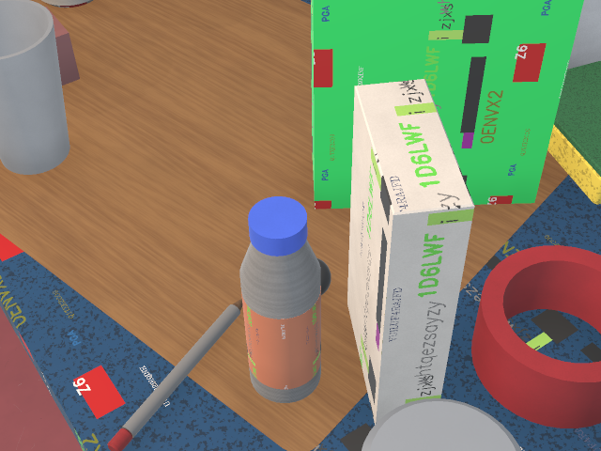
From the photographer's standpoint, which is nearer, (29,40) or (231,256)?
(231,256)

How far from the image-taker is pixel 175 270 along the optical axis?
24.14 inches

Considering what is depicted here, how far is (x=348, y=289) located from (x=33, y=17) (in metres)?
0.303

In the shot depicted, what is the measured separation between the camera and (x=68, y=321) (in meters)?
0.584

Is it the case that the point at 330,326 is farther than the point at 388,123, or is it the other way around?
the point at 330,326

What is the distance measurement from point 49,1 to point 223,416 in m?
0.477

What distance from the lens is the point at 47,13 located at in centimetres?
62.9

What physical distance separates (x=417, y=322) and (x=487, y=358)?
9.2cm

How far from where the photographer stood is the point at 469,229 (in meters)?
0.411

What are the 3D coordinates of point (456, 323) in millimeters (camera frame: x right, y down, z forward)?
(101, 63, 578)

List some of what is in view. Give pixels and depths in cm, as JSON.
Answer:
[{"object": "bottle", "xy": [282, 302], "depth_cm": 46.9}, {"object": "box", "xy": [404, 242], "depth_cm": 41.1}]

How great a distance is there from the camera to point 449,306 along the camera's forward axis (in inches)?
17.75

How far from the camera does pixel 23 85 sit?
616mm

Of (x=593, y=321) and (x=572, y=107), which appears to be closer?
(x=593, y=321)

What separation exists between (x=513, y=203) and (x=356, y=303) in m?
0.171

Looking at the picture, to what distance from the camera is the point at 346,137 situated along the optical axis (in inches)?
23.67

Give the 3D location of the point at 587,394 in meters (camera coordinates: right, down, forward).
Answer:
(0.159, 0.094, 0.498)

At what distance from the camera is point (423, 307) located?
0.448m
